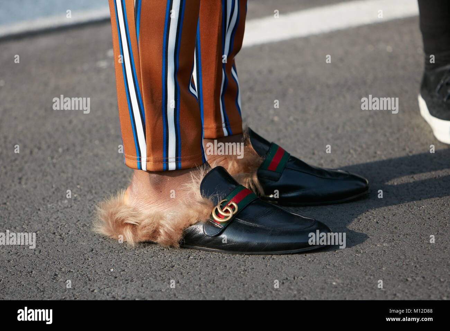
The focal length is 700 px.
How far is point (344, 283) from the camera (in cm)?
85.5
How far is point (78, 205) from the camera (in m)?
1.120
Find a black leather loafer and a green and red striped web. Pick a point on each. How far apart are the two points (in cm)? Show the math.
Black leather loafer: pixel (247, 222), depth ≈ 91.5 cm
Green and red striped web: pixel (237, 199), depth ≈ 91.8 cm
Difference across the image ≈ 3.2 cm
Depth difference = 91.8 - 91.5 = 0.3 cm
Straight-line distance = √(difference across the image² + depth difference²) = √(3.2² + 0.3²) = 3.2 cm
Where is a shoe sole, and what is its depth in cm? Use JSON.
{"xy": [255, 253], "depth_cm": 91.8}
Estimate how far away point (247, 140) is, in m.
1.044
